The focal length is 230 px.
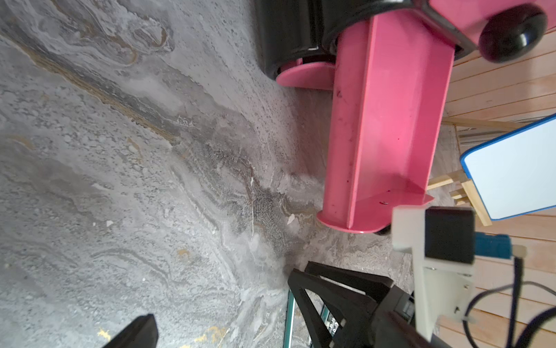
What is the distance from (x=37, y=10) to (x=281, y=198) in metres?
0.199

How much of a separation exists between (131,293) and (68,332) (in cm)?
3.4

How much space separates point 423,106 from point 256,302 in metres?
0.260

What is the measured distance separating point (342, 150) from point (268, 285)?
136mm

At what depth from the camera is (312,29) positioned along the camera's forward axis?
0.589 feet

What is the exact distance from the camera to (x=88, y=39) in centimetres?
13.3

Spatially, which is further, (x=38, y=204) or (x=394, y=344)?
(x=38, y=204)

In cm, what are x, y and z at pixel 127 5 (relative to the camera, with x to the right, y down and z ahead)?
(-9.4, -9.8, 14.7)

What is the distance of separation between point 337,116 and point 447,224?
9.2 cm

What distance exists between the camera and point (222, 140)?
18.9 cm

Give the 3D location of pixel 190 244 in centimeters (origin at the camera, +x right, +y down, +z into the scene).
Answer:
(-6.6, 5.0, 16.7)

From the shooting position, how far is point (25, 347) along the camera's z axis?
0.351 ft

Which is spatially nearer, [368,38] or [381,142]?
[368,38]

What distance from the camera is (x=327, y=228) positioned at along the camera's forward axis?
0.921 feet

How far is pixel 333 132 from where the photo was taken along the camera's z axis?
0.586 feet

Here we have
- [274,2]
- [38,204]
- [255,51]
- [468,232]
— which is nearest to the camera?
[38,204]

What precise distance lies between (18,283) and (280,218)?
7.15 inches

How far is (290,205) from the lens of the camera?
24.0 cm

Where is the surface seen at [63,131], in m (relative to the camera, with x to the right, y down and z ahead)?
(-0.118, -0.022, 0.123)

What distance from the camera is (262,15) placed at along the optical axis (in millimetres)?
197

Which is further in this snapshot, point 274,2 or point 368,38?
point 274,2

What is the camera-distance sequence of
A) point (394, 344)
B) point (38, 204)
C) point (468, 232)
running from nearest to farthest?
point (394, 344) < point (38, 204) < point (468, 232)

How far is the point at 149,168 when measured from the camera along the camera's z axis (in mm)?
151
